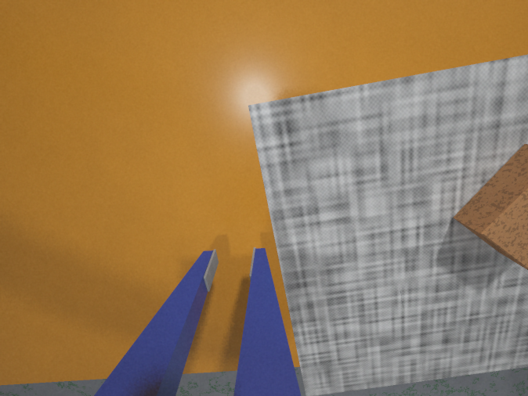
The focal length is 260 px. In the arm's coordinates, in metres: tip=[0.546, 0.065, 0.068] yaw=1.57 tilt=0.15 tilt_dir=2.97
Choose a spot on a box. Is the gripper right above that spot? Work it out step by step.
Box: pixel (522, 207)
Spot straight below the gripper: (241, 234)
Gap right in the picture: about 0.178 m
Gap up in the picture: about 0.020 m
Picture right, in the arm's axes = (cos(yaw), sin(yaw)) = (cos(1.57), sin(1.57)) = (0.001, 1.000)
Picture up, in the arm's axes = (-sin(yaw), cos(yaw)) = (-1.000, 0.001)
Move = gap right * picture right + gap up * picture up = 0.178 * (0.001, 1.000) + 0.020 * (-1.000, 0.001) = (-0.020, 0.178) m
Goal = tip + move = (0.546, 0.065) + (-0.020, 0.178) = (0.526, 0.243) m
Distance to move = sqrt((-0.020)^2 + 0.178^2) = 0.179 m
Lined up (within 0.02 m)? 0.179 >= 0.02, so no
